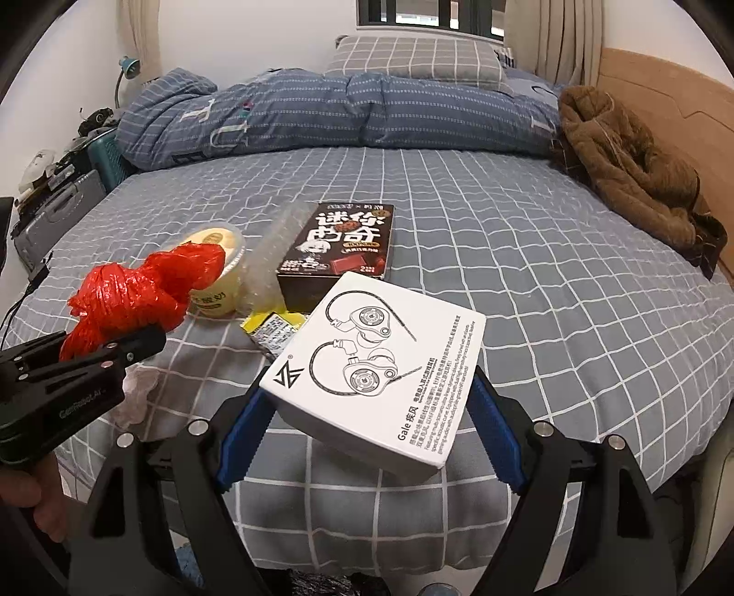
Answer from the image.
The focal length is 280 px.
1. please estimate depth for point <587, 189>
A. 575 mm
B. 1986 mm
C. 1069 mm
A
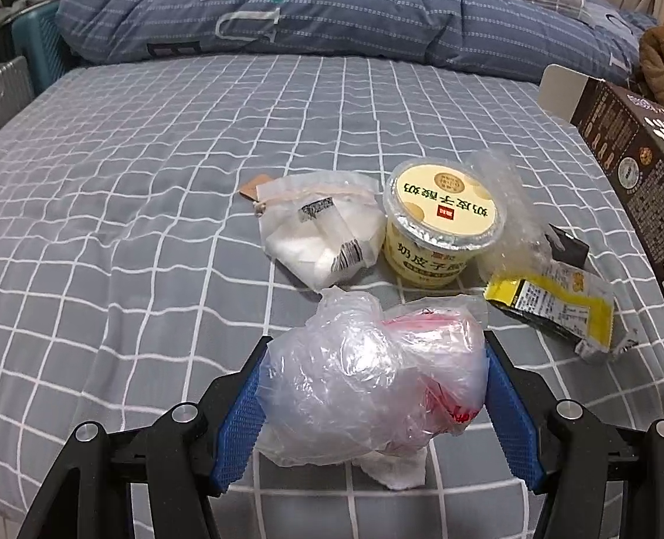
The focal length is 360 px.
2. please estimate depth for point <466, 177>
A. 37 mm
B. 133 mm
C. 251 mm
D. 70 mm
C
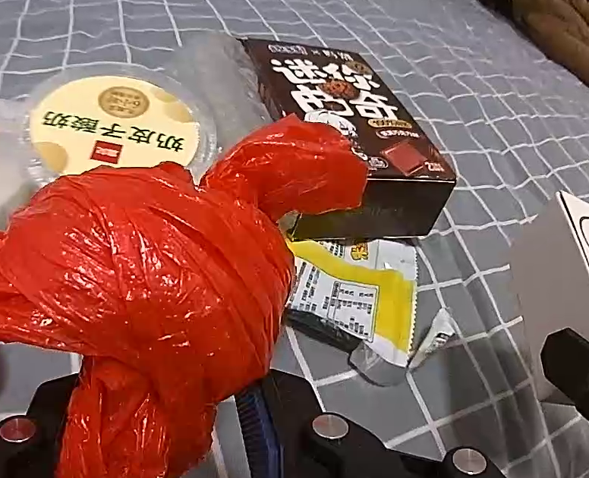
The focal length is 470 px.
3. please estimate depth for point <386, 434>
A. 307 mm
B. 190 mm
B
